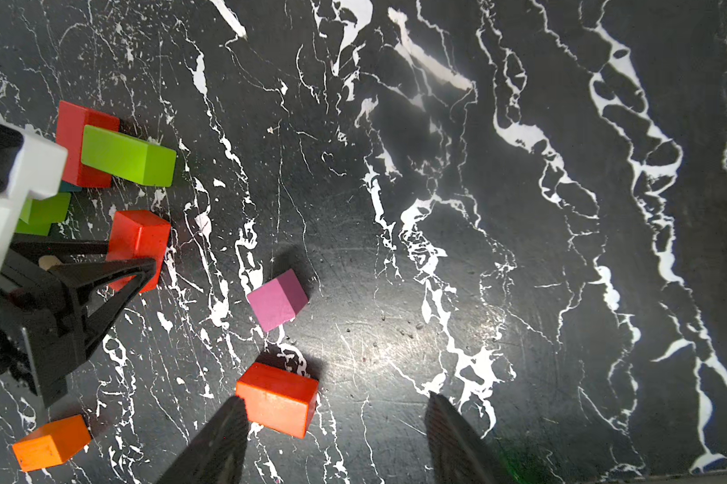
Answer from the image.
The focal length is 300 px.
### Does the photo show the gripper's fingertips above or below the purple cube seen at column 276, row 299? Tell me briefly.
The gripper's fingertips appear below the purple cube seen at column 276, row 299 in the photo.

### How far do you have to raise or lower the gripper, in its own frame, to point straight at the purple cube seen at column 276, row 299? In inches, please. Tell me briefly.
It's 1.7 in down.

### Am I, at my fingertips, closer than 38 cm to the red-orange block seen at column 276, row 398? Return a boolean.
True

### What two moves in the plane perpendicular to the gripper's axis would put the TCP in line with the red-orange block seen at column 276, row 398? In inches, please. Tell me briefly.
Move 2.1 in left and 4.3 in down.

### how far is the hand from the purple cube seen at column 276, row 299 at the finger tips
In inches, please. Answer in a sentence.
The gap between the jaw tips and the purple cube seen at column 276, row 299 is about 5.1 in.

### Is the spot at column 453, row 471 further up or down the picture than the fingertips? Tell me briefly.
The spot at column 453, row 471 is further down in the picture.

